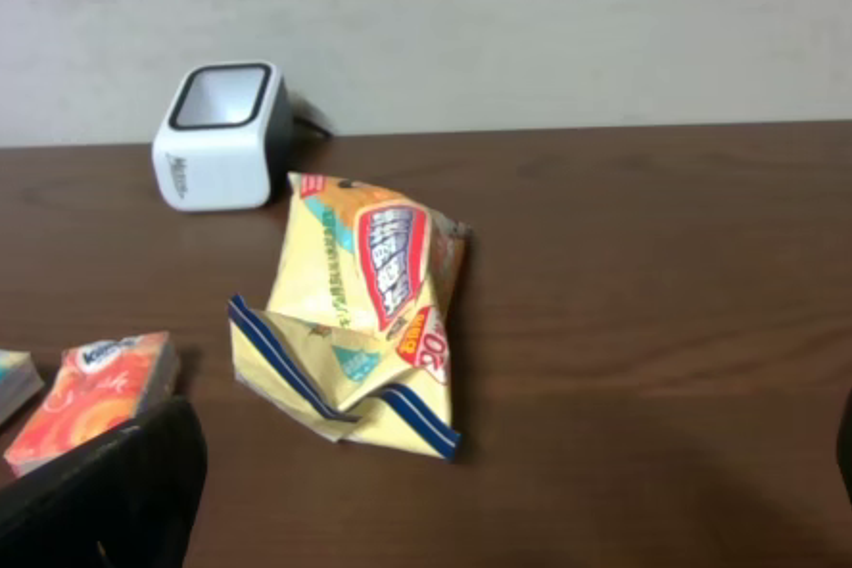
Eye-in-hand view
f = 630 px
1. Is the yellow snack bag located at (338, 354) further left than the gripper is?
yes
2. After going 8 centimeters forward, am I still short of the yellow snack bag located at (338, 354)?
yes
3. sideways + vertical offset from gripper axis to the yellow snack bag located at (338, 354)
left 7.9 centimeters, down 10.1 centimeters
